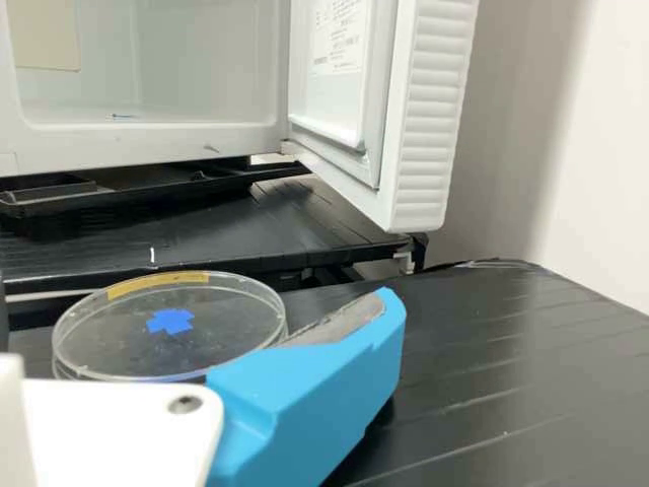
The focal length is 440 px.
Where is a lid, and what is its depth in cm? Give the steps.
Location: (165, 327)
Edge pixels: (55, 326), (286, 326)
Apparent span = 286 - 55 = 231 px
True span: about 9.4 cm
Depth = focal length * true span / apparent span = 440 * 9.4 / 231 = 17.9 cm
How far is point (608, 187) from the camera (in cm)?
25.9
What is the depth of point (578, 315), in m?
0.227
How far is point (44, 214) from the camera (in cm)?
30.9
